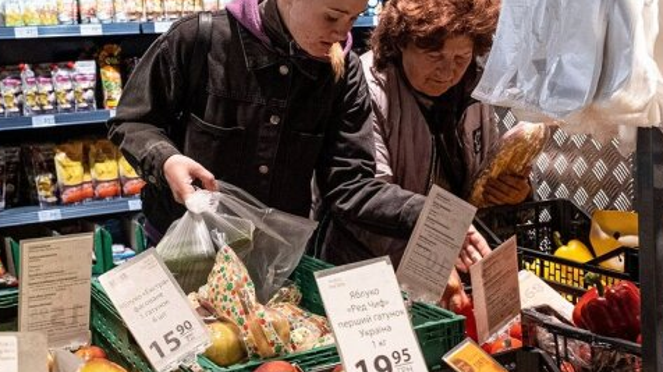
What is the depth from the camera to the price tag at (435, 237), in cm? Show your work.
Edge pixels: (456, 196), (412, 301)
Actual span parallel to the image plane ~ 19.9 cm
Span in the image = sqrt((456 - 412)**2 + (301 - 196)**2) = 114 px
Focal length ~ 910 px
Depth = focal length * actual span / span in the image = 910 * 19.9 / 114 = 158.9 cm
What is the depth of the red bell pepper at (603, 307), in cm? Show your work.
Edge pixels: (573, 311), (640, 311)
Actual span parallel to the image plane ~ 11.3 cm
Span in the image = 640 - 573 = 67 px
Depth = focal length * actual span / span in the image = 910 * 11.3 / 67 = 153.5 cm
